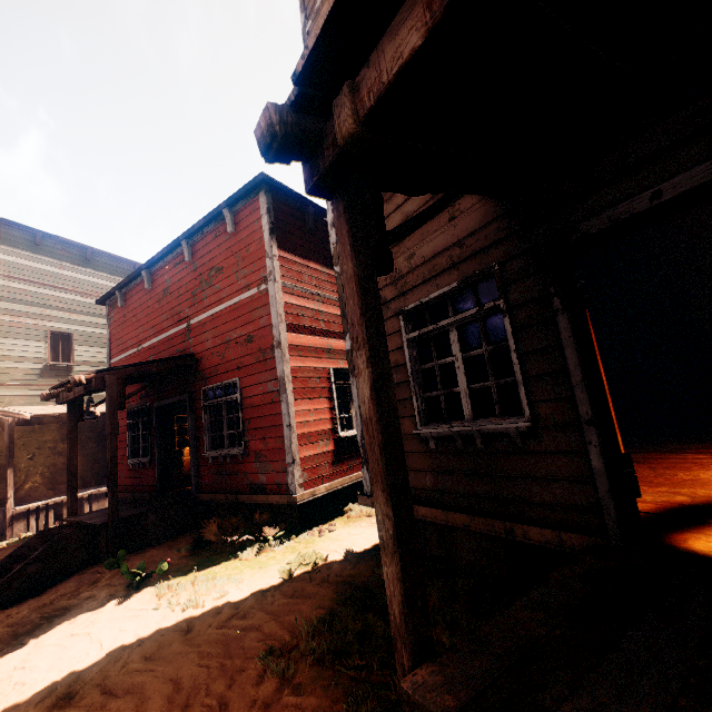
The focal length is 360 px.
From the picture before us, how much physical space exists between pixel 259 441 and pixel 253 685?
14.7ft

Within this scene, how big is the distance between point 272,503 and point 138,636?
3227mm

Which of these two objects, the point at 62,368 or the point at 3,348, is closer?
the point at 3,348

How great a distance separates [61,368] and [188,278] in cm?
929

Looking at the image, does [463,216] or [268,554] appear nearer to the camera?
[463,216]

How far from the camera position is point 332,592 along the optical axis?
397 centimetres

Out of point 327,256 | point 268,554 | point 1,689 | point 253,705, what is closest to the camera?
point 253,705

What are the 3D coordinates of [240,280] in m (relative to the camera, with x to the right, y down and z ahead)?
(-2.45, -1.60, 7.59)

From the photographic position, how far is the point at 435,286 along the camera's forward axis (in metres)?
3.97

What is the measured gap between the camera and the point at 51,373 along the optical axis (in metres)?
13.6

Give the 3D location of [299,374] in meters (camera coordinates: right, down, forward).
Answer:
(-1.10, 0.36, 6.96)

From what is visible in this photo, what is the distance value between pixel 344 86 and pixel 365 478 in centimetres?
462

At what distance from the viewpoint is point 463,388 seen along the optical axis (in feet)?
12.2

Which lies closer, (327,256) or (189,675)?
(189,675)

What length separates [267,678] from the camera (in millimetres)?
2740

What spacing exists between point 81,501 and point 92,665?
11.6 m

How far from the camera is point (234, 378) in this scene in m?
7.47

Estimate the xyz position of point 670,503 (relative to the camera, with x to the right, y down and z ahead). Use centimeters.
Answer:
(285, 134, 322)

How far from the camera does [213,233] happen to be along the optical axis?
328 inches

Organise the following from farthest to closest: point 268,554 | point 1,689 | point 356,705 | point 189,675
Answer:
1. point 268,554
2. point 1,689
3. point 189,675
4. point 356,705

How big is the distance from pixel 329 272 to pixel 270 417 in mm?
3743

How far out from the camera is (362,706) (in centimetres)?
234

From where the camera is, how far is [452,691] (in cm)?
147
